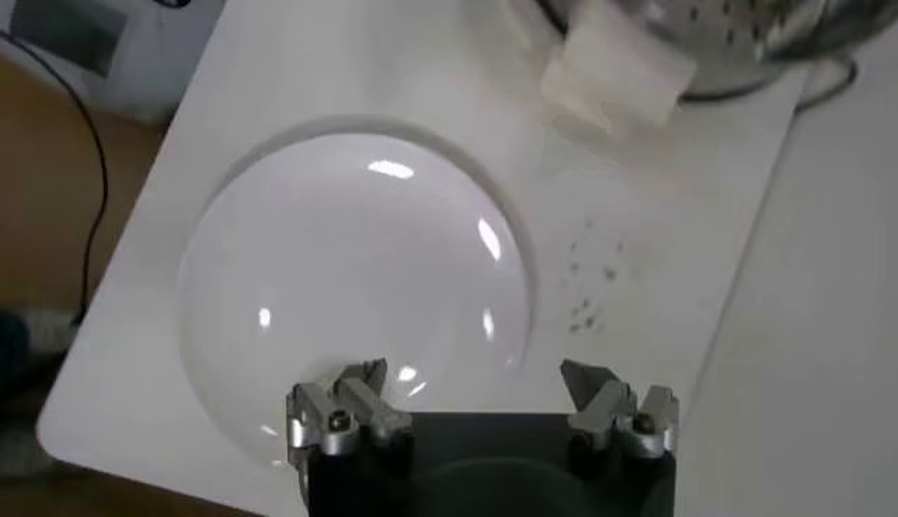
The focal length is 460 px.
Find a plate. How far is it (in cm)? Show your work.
Position in the image: (354, 263)
Edges: (180, 334), (514, 240)
Size in the image = √((514 - 180)² + (334 - 240)²) = 347 px
Physical size ≈ 31.3 cm
Depth = focal length · physical size / size in the image = 460 · 31.3 / 347 = 41.5 cm
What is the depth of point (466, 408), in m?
0.46
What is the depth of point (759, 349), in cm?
53.2
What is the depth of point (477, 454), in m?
0.14
